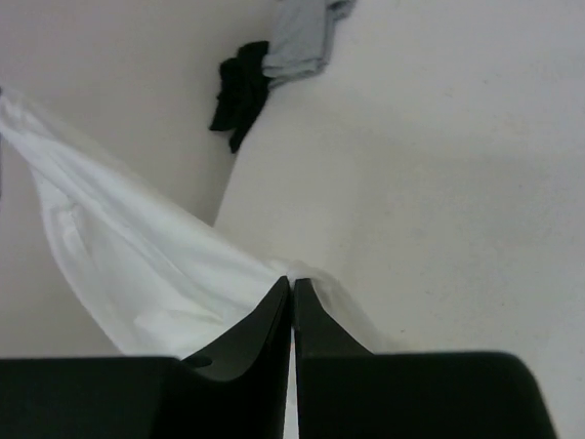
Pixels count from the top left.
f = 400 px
Point (44,275) is how far from the camera in cm? Tell me briefly.
Answer:
Maybe 67 cm.
Tell me the distance between point (532,34) and point (283,164). Use cm. Tell me briefly.
Answer:
Close to 38 cm.
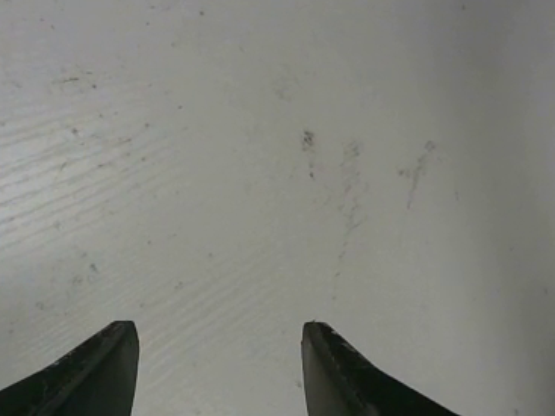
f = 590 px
Point (519,40) is how far from the camera in cm? Tell me briefly.
Answer:
Maybe 47 cm.
Tell me the distance between point (433,136) and point (100,229). Use cm. Tell me briefly.
Answer:
Close to 22 cm.
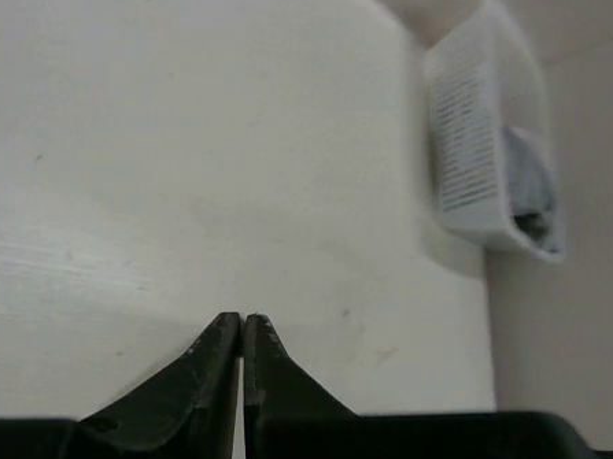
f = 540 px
Point (161,30) is how far from the camera in cm? Tell me briefly.
Answer:
Maybe 43 cm.
Tell me the distance between point (510,6) and point (19,28). Use cm. Tell me briefly.
Answer:
Close to 69 cm.
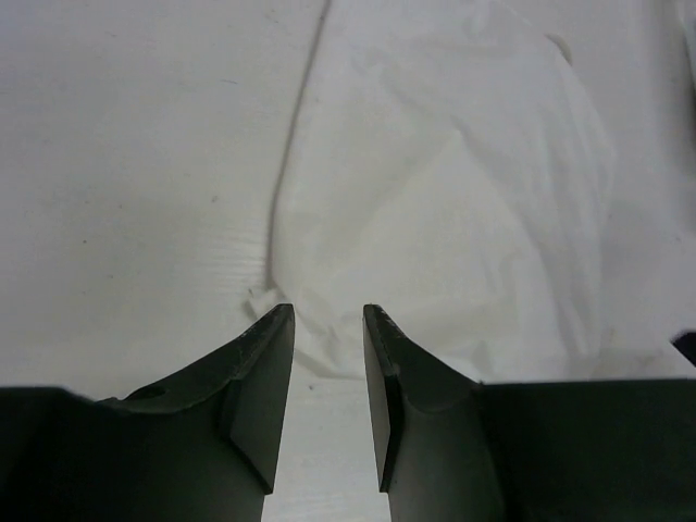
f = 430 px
Point (643,210) is how far from the camera in cm? Tell me briefly.
Answer:
Maybe 44 cm.
Tell me the distance between point (260,171) and point (198,328). Use cm. Tell me briefly.
Answer:
Close to 11 cm.
